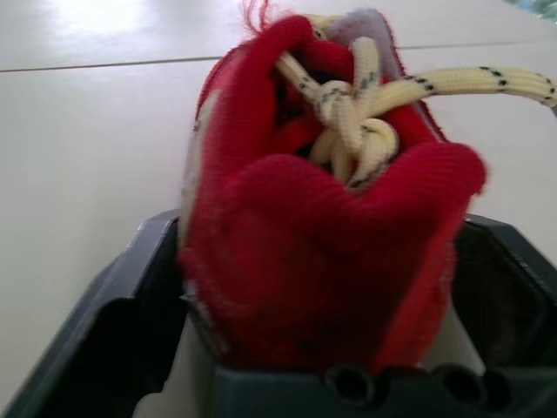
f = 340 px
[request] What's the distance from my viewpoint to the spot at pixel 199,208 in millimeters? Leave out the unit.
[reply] 67
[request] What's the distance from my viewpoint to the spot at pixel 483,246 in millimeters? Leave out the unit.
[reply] 73
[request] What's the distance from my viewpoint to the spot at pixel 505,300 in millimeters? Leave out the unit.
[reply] 67
